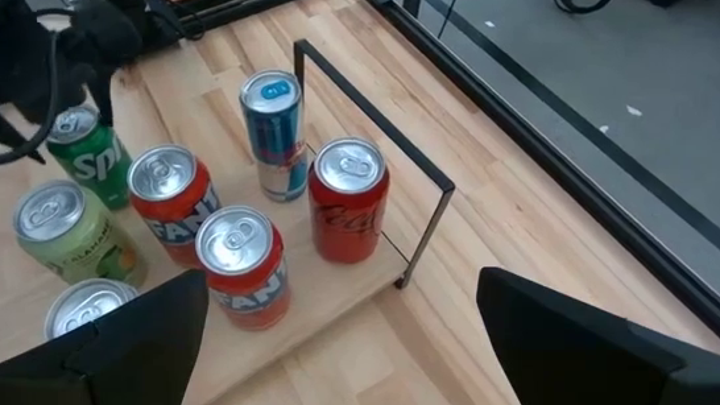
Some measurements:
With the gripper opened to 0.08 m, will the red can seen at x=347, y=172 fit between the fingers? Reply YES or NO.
YES
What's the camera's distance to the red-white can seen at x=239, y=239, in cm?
30.3 cm
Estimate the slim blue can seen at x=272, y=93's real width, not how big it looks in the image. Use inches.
1.9 in
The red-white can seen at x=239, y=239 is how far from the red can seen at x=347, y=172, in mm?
97 mm
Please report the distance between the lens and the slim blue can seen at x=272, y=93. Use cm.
36.3 cm
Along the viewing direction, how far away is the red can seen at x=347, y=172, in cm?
33.0 cm
